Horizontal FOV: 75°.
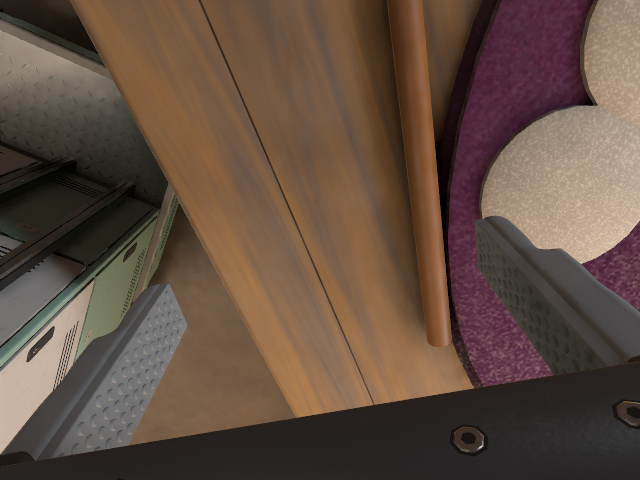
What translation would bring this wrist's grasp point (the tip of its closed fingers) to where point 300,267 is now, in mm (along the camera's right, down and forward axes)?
(-21, 15, 274)

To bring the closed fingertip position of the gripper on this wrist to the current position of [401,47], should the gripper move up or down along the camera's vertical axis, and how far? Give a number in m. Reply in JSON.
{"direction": "up", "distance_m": 0.162}

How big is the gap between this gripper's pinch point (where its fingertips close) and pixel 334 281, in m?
0.282

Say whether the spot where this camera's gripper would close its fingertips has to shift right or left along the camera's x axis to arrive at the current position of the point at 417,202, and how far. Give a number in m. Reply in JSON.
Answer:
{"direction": "right", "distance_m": 0.087}

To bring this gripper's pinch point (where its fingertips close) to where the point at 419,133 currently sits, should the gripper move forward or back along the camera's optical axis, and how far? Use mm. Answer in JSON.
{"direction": "forward", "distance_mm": 193}

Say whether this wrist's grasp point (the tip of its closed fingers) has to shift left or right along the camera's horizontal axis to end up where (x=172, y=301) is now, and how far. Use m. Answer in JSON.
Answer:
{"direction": "left", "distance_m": 0.055}

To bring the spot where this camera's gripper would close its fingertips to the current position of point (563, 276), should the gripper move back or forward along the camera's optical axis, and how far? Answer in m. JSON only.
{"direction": "back", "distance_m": 0.051}

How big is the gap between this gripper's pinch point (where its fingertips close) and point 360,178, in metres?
0.248

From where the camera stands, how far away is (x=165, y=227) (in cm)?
108.0

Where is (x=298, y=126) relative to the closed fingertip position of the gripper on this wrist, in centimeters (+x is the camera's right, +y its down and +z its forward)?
(-2.0, -11.4, 21.6)

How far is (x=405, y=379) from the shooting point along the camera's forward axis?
48.5 centimetres

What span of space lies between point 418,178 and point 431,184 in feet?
0.042

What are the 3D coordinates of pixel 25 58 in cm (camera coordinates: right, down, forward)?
(-63.1, -38.9, 89.0)

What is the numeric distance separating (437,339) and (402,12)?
0.999ft

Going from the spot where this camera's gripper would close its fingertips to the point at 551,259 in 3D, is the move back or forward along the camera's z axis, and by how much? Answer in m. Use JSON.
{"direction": "back", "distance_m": 0.043}

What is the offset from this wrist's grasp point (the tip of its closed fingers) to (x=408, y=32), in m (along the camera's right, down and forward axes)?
(0.066, -0.170, 0.162)

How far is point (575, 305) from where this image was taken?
0.091m

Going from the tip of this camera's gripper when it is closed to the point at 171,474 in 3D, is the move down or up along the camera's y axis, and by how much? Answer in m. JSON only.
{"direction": "down", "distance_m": 0.021}

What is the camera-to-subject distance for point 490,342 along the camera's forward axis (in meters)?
0.439

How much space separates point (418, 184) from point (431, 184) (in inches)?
0.44
